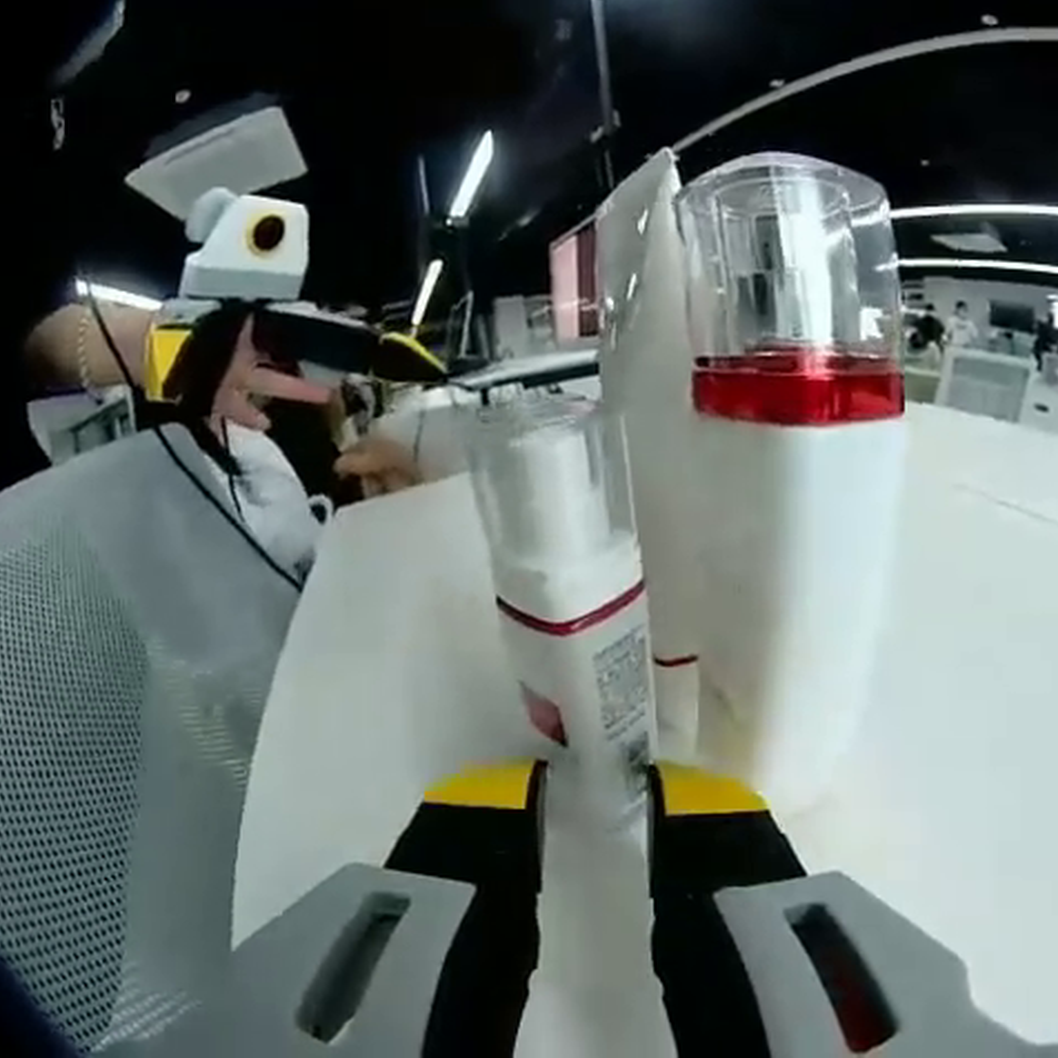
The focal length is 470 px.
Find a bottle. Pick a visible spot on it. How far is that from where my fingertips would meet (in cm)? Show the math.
Where the fingertips would meet: at (633, 733), depth ≈ 12.8 cm
Bottle: at (550, 456), depth ≈ 9.1 cm
Forward = object depth - fingertip depth = 9.1 - 12.8 = -3.7 cm
Right of the fingertips ≈ -2.0 cm
Down from the fingertips ≈ -7.2 cm
Total distance = √(forward² + right² + down²) = √((-3.7)² + (-2.0)² + (-7.2)²) = 8.3 cm
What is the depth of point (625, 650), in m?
0.107
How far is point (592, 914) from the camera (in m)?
0.099
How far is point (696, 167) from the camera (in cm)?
322.2
